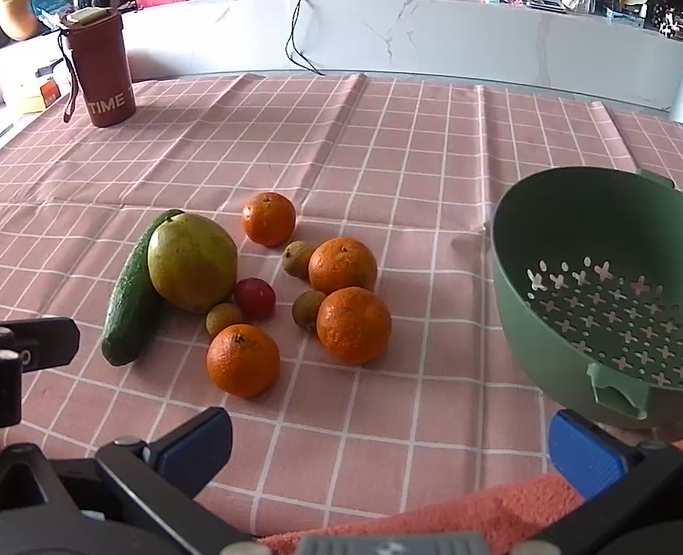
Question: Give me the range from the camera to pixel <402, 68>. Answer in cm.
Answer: 171.5 centimeters

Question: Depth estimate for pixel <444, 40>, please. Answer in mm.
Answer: 1607 millimeters

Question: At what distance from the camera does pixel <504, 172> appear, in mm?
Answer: 462 millimeters

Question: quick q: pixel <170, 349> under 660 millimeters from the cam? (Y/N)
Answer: Y

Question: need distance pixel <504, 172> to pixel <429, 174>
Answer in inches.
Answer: 3.0 inches

